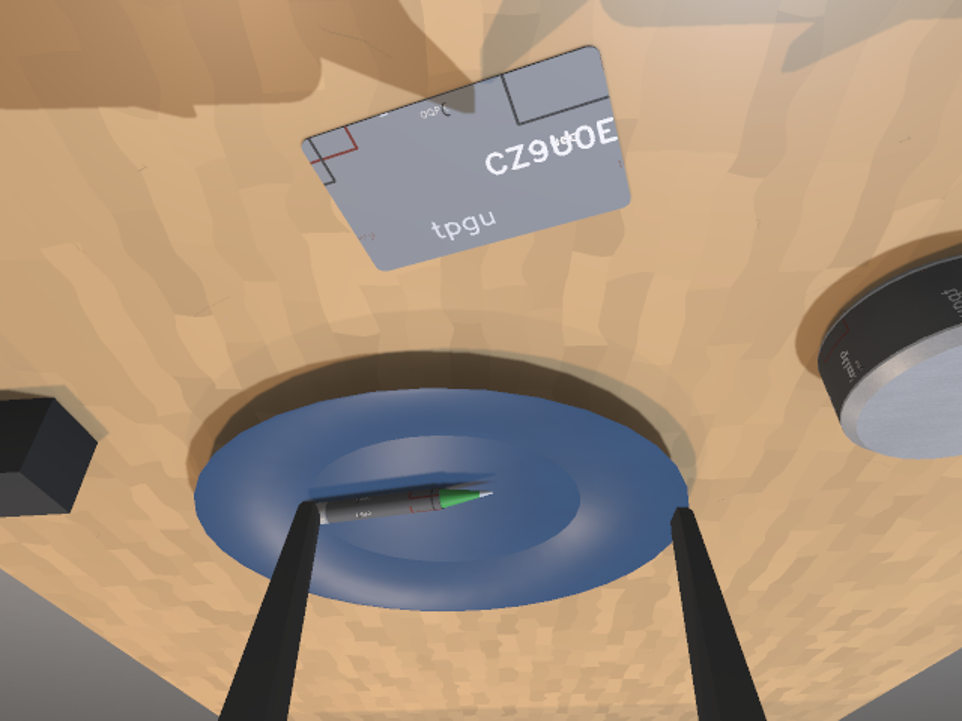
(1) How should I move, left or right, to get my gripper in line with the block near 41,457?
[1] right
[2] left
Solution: 2
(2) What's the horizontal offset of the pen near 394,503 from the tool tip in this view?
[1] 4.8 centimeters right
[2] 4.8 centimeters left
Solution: 2
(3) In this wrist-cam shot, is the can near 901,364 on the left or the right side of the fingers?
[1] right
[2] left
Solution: 1
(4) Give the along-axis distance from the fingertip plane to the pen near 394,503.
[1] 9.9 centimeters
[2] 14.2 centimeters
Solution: 1
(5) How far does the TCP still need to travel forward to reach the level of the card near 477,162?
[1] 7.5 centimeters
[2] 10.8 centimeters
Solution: 2
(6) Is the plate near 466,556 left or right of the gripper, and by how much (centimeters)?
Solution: 1.4 centimeters left
